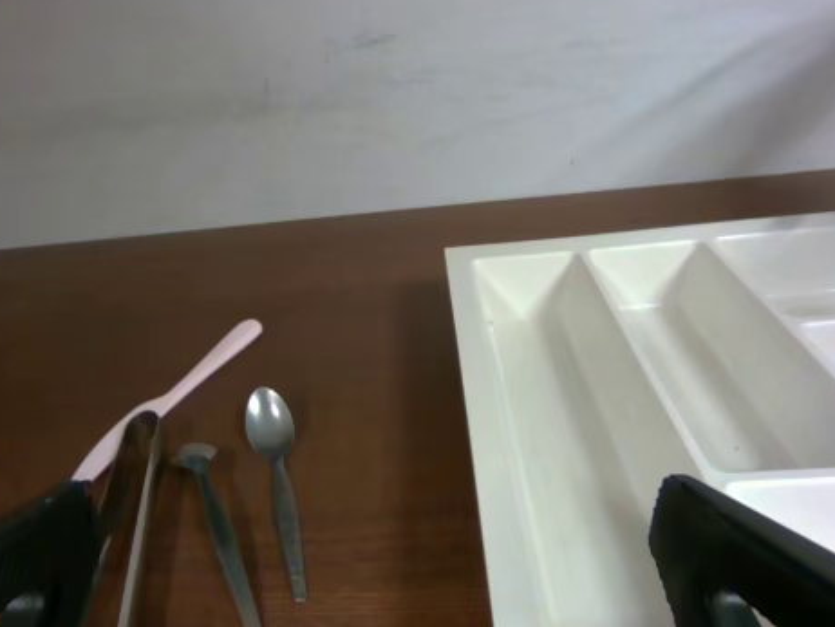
How far do I shift left or right to line up with the spoon at (266,411)? Reply in plain English. -> 6.4 centimetres to the left.
How far do I shift left or right to line up with the white tray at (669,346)? Reply in plain English. -> 18.8 centimetres to the right.
Find the distance between the spoon at (266,411) and the camera. Reply in plain English. -> About 33.1 centimetres from the camera.
The white tray: how far in front of the fingers, along the direction the hand points? Reply in plain English. -> Roughly 25.9 centimetres.
